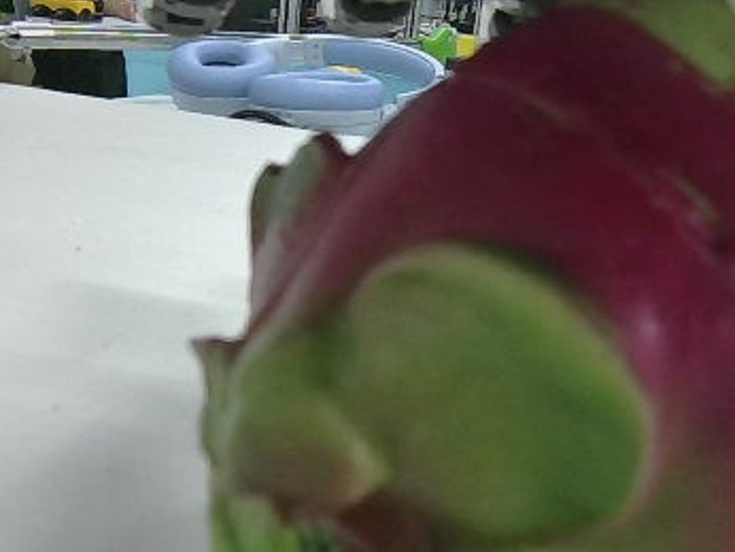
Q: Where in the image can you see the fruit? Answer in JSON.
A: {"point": [593, 442]}
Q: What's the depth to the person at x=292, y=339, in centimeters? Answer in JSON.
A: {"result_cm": null}
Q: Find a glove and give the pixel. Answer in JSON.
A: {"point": null}
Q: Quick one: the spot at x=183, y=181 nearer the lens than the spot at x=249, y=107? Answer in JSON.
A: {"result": true}
